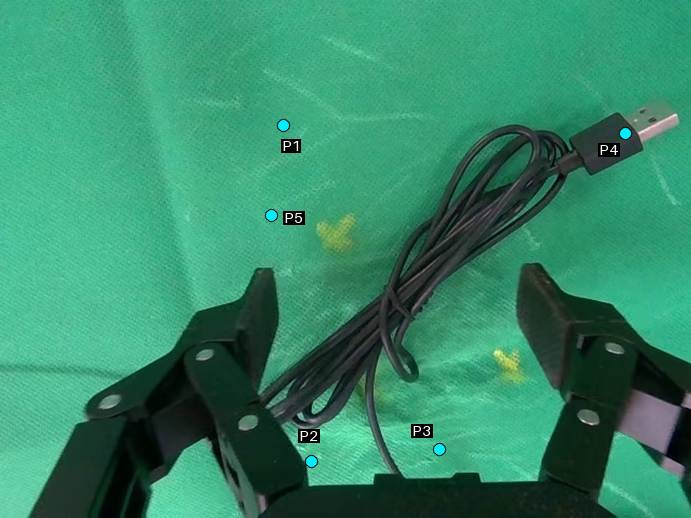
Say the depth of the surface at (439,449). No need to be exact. 174 millimetres
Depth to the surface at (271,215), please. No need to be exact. 161 millimetres
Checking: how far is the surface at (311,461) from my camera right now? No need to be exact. 174 millimetres
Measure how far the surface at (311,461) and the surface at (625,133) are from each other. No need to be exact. 155 millimetres
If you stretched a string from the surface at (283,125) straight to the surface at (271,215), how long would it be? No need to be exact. 30 millimetres
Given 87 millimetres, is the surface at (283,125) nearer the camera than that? No
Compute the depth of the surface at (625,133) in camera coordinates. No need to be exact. 142 millimetres
